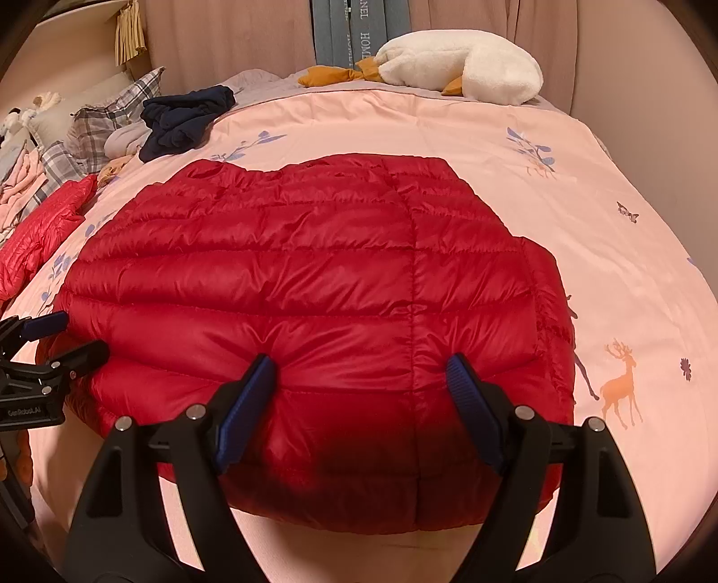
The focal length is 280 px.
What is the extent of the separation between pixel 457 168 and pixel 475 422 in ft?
1.204

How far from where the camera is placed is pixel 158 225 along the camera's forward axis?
15.4cm

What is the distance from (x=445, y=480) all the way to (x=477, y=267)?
103mm

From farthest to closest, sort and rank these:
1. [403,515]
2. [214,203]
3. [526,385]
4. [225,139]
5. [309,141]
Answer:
1. [225,139]
2. [309,141]
3. [214,203]
4. [526,385]
5. [403,515]

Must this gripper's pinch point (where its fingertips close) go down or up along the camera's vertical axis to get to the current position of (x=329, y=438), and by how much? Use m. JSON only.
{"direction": "down", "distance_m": 0.023}

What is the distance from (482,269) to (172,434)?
0.149 metres

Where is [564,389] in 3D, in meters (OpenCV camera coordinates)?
(0.104, 0.053, 0.104)

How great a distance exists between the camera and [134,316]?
0.387 ft

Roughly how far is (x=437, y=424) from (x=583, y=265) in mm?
240

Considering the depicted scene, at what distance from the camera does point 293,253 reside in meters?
0.133

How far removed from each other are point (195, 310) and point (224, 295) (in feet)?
0.065

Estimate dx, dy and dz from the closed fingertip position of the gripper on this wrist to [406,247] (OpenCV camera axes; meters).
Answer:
(0.023, -0.056, 0.009)

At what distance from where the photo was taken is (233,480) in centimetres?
8.3

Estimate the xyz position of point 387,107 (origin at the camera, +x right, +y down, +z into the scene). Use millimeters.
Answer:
(65, -405, 534)

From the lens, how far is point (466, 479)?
82mm

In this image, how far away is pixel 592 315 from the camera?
0.173 metres

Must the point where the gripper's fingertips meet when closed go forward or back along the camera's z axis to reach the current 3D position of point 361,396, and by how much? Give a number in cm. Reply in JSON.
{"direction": "back", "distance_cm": 2.2}

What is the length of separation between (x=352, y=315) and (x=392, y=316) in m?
0.018

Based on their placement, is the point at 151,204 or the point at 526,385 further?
the point at 151,204

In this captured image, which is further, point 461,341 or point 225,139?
point 225,139

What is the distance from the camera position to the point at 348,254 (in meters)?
0.134

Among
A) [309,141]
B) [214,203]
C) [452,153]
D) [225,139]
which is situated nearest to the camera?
[214,203]

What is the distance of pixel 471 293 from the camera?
12.7cm

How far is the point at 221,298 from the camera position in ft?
0.405

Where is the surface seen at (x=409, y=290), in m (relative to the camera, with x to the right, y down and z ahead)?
(0.023, 0.002, 0.125)

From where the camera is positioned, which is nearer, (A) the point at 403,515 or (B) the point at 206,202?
(A) the point at 403,515

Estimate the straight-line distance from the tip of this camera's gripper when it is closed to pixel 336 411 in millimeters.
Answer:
32
